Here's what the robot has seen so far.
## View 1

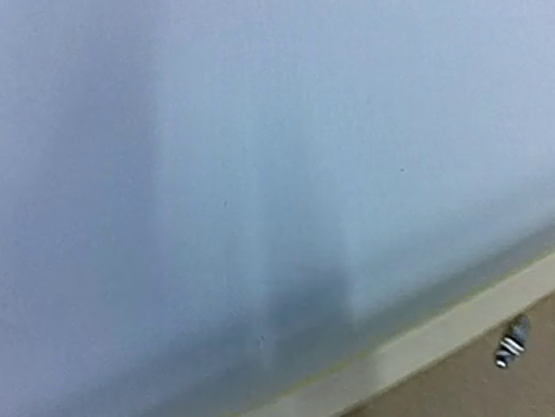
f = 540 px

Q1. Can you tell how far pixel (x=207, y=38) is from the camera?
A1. About 23 cm from the camera.

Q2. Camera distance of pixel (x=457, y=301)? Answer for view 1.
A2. Depth: 21 cm.

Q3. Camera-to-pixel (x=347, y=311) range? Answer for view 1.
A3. Maybe 20 cm.

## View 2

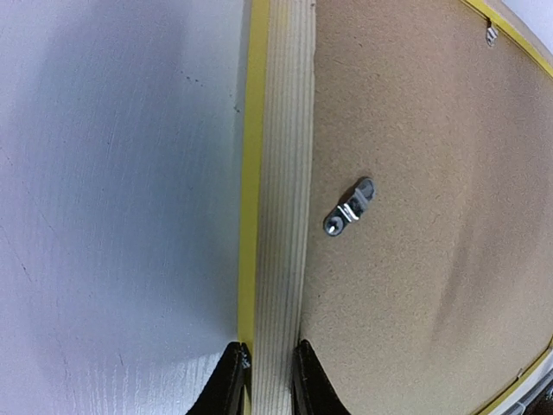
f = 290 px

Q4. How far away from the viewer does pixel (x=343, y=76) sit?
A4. 10 cm or so.

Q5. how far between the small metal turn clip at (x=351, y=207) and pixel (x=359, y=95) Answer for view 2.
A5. I get 4 cm.

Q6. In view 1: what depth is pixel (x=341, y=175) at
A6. It's roughly 22 cm from the lens.

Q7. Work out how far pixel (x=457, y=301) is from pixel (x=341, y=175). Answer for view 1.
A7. The distance is about 7 cm.

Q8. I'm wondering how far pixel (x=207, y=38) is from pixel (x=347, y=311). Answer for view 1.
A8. Straight line: 13 cm.

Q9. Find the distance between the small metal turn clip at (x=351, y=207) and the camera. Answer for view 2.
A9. It's roughly 11 cm from the lens.

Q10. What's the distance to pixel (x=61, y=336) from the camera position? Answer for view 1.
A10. Looks like 19 cm.

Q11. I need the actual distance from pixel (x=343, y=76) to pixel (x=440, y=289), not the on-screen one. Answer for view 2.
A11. Somewhere around 11 cm.

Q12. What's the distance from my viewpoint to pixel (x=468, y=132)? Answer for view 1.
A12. That's 23 cm.

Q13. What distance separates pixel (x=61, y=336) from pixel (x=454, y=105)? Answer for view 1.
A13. Straight line: 19 cm.

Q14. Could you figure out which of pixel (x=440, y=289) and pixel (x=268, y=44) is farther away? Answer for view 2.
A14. The farther one is pixel (x=440, y=289).

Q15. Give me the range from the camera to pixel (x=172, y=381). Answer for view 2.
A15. About 9 cm from the camera.

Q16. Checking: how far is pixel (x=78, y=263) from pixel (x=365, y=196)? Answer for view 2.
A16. Around 10 cm, point to point.

